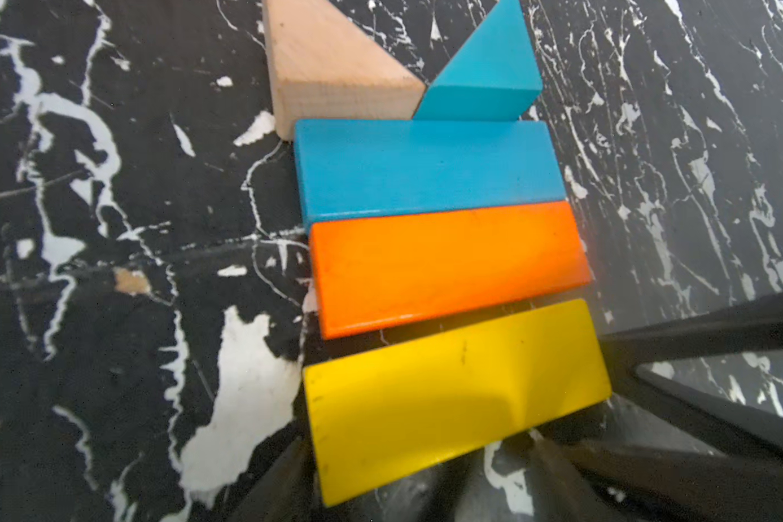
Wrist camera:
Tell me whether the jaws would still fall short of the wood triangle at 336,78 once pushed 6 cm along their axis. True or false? false
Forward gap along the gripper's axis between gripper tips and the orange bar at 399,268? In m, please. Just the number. 0.030
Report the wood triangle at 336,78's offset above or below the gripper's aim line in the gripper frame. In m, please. up by 0.080
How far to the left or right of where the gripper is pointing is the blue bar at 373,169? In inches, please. left by 0.6
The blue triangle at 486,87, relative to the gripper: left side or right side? right
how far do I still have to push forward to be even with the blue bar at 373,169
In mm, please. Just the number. 47
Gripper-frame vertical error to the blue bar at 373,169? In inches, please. up by 2.2
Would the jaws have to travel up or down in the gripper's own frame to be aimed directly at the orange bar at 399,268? up
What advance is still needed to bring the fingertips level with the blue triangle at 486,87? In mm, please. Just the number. 60
